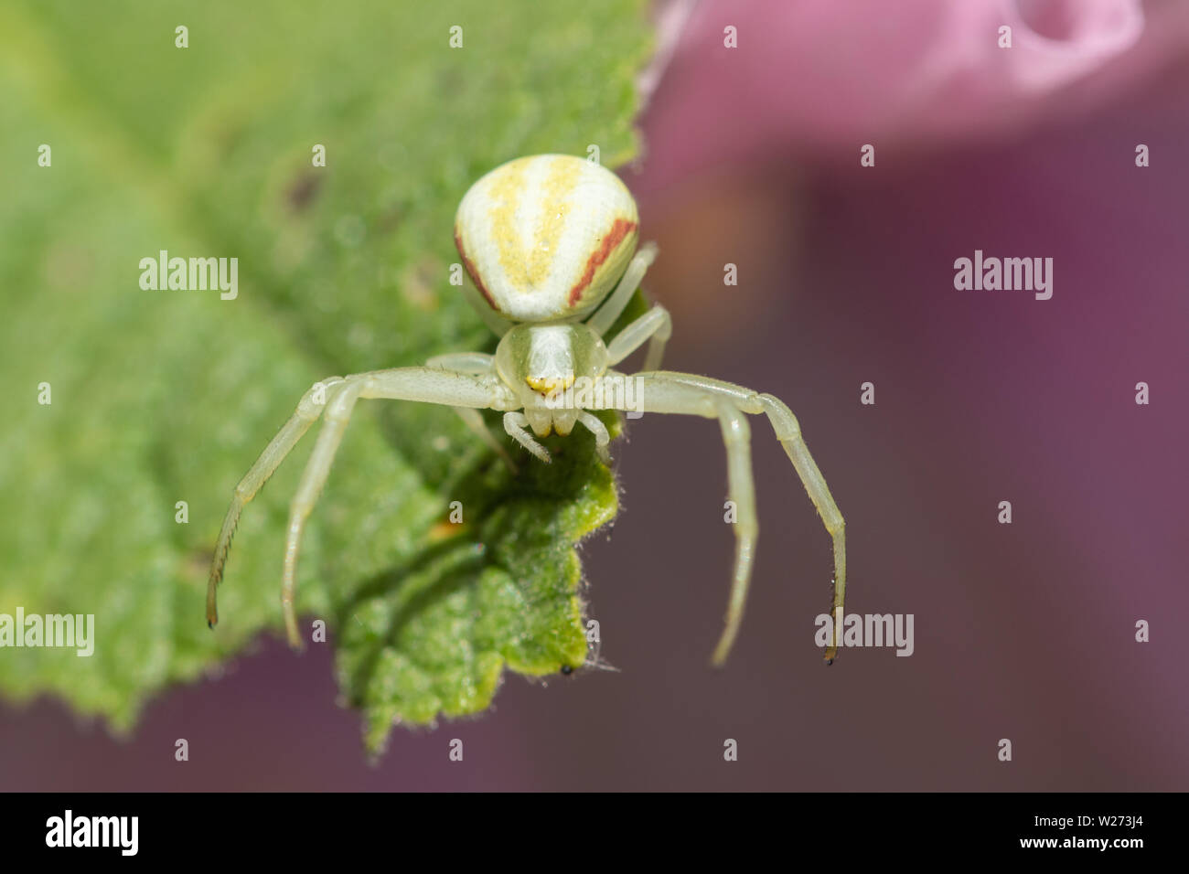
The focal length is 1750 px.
the surface at 125,218 distance from the crab spider located at 540,359 ... 2 cm
the crab spider located at 540,359 depth estimate ... 5 cm
the surface at 72,197 depth from viewpoint ... 7 cm
